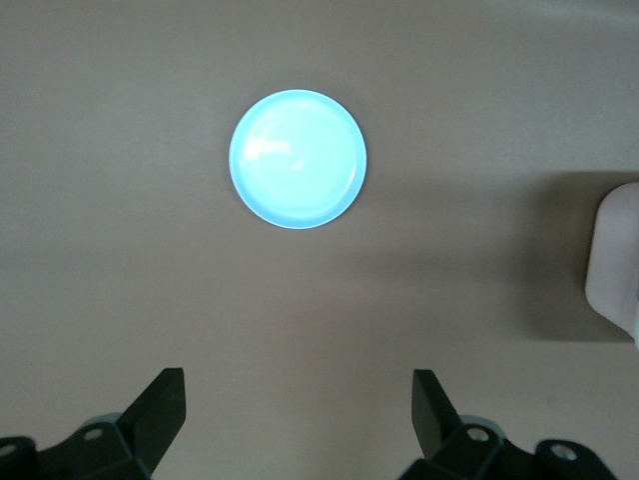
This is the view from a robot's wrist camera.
what in-plane offset gets the end effector aligned with the blue plate located at column 298, row 149 in the wrist cam view
Answer: Left: 2.5 centimeters / up: 16.0 centimeters
How far ahead of the fingertips is the blue plate located at column 298, row 149, measured along the gripper's pointing direction?
Answer: 38.7 centimeters
